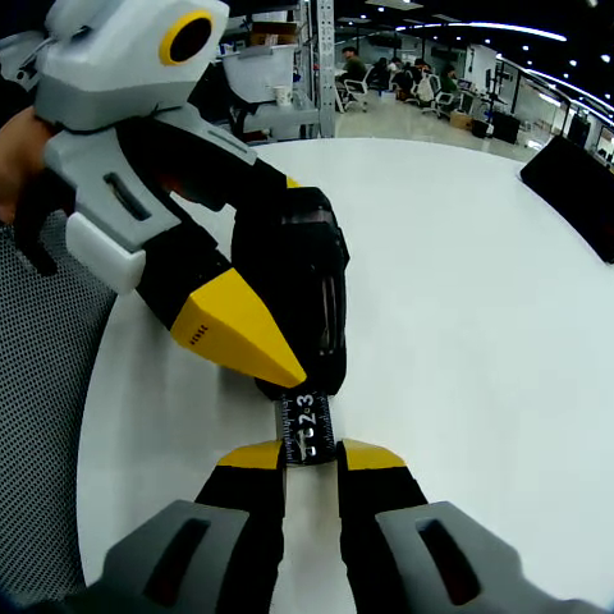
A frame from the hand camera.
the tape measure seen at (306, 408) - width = 2.2 centimeters
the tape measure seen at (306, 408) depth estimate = 12.2 centimeters
